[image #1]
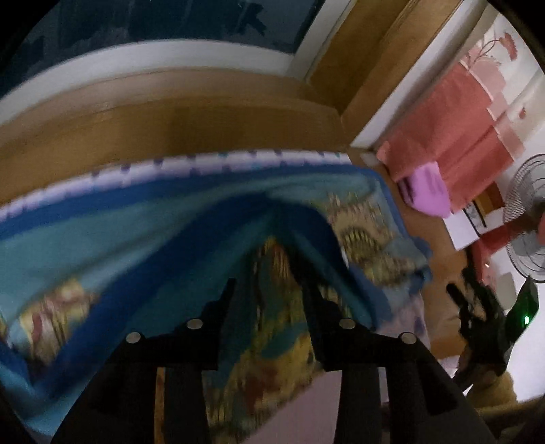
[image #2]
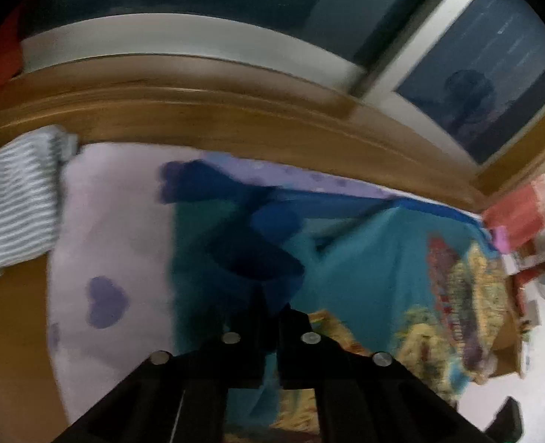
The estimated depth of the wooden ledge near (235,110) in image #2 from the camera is 199 mm.
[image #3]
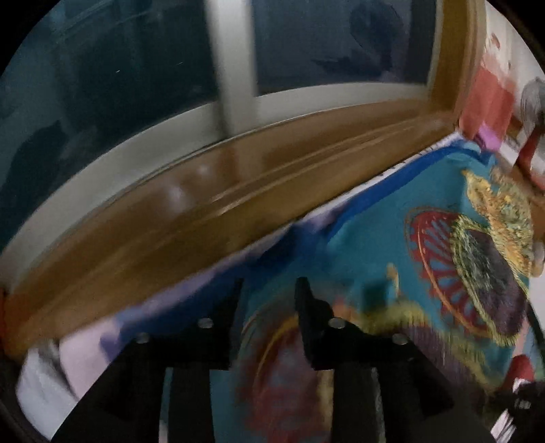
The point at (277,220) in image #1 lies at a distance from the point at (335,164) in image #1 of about 188 mm.
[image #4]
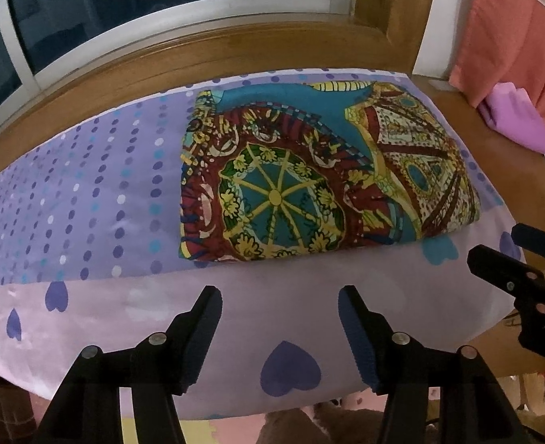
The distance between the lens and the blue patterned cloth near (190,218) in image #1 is 201 mm.
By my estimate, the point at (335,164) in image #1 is 341 mm from the camera.
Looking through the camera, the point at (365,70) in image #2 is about 294 mm away.
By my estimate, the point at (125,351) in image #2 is 120 mm from the camera.
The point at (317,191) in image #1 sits 289 mm from the camera.
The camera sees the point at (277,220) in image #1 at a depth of 229 mm.
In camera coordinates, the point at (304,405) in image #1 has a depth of 145 mm.
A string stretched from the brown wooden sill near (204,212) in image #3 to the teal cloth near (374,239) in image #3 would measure 206 mm.
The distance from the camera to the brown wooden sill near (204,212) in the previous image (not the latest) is 192 mm.
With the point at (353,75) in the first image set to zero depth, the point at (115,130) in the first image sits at -72 mm.
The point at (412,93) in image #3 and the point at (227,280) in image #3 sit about 675 mm from each other.
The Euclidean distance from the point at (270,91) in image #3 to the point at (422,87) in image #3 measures 570 mm.
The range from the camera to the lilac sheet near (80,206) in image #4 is 230 mm.
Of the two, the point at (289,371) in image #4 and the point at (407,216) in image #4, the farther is the point at (407,216) in image #4.
